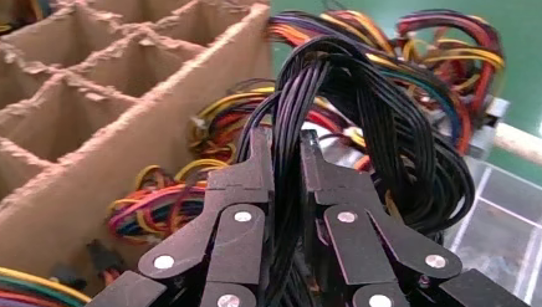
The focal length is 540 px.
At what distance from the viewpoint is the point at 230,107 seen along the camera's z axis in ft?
1.406

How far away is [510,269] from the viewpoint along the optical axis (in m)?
0.531

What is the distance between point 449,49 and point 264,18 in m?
0.178

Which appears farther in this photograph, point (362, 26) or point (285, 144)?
point (362, 26)

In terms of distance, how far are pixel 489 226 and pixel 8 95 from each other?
486mm

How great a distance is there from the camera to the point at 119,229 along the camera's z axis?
13.51 inches

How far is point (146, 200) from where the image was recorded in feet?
1.086

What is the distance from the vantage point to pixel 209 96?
46.7cm

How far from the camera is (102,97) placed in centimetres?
43.8

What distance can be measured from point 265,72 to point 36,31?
222 millimetres

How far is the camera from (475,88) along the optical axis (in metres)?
0.469

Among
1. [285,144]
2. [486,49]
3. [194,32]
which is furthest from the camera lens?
[194,32]

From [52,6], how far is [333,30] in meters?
0.280

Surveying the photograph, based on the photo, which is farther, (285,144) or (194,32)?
(194,32)

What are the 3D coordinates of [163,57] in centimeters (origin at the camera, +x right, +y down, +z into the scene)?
(-10.2, -9.0, 50.7)

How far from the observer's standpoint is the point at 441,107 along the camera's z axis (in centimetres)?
41.5

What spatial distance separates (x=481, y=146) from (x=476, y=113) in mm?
31

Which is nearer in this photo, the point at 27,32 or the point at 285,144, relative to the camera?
the point at 285,144

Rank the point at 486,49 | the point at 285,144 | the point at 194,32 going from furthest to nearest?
1. the point at 194,32
2. the point at 486,49
3. the point at 285,144

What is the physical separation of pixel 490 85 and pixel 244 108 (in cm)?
21.2

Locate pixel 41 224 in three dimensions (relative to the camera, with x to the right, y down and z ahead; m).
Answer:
(-0.146, 0.045, 0.339)

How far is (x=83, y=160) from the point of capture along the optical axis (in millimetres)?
359

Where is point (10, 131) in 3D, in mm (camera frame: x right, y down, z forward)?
(-201, -17, 408)
